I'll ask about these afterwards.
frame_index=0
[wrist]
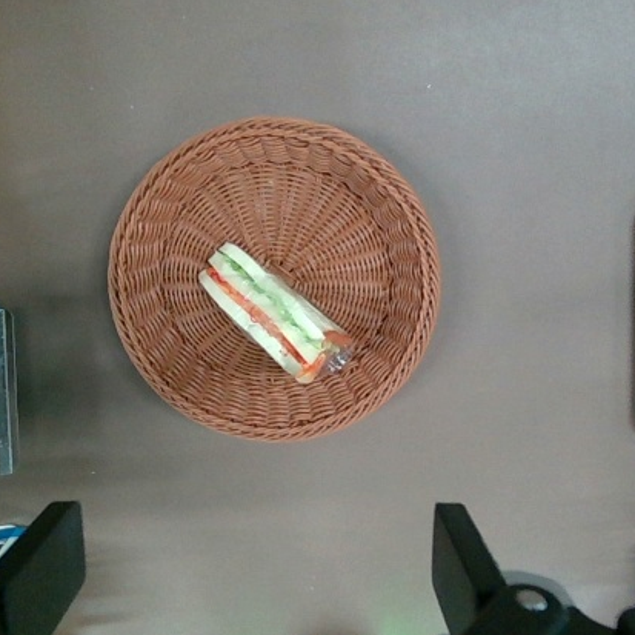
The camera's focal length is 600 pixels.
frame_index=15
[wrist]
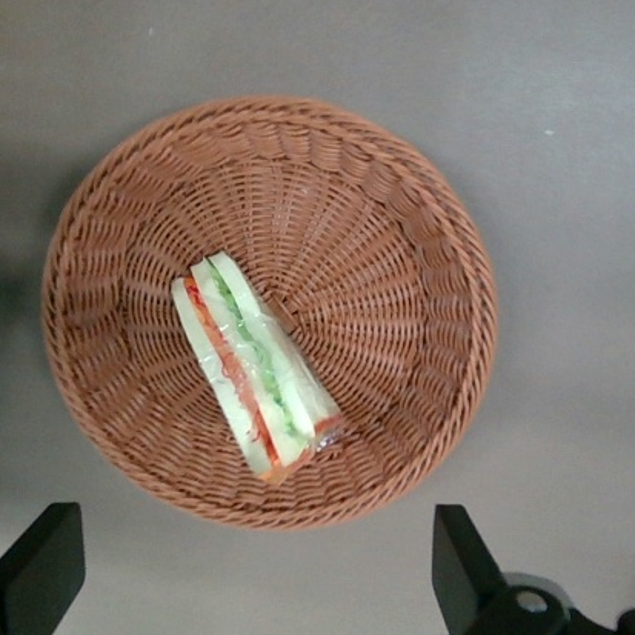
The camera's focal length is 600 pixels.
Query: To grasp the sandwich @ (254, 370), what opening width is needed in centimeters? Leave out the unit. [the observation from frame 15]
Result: 5.5
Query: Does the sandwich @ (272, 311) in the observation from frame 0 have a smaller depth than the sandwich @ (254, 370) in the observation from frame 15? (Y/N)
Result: N
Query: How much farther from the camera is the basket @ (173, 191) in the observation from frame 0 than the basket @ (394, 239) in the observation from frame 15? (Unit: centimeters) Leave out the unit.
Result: 11.8
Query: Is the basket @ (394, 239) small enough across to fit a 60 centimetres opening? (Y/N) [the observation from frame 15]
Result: Y
